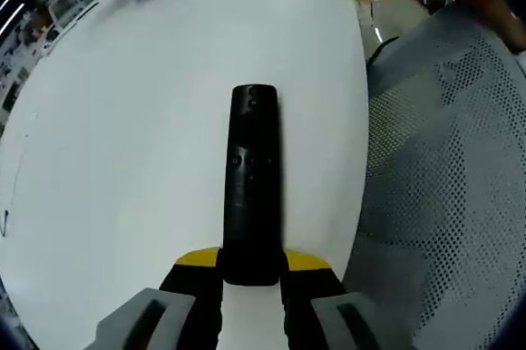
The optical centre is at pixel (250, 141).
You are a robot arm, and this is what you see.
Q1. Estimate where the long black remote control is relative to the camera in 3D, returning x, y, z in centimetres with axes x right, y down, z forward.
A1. [-0.1, 1.3, 11.9]

